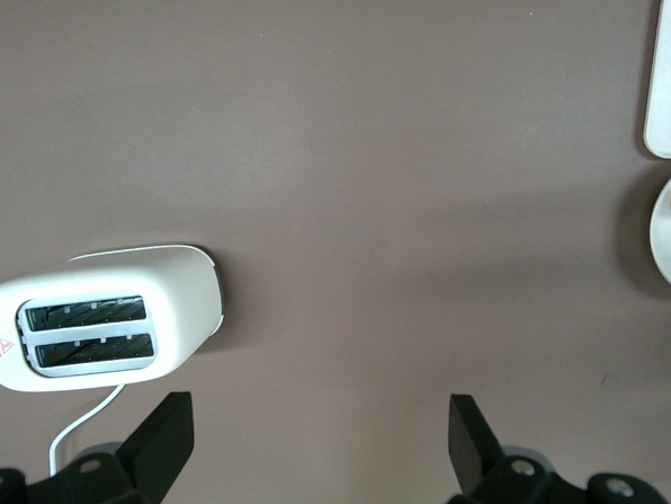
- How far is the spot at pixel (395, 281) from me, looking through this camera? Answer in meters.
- Roughly 0.600 metres from the viewpoint.
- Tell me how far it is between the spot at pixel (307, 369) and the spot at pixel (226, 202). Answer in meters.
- Straight line: 0.259 metres.
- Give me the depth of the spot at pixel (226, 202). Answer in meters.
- The spot at pixel (226, 202) sits about 0.591 metres away.
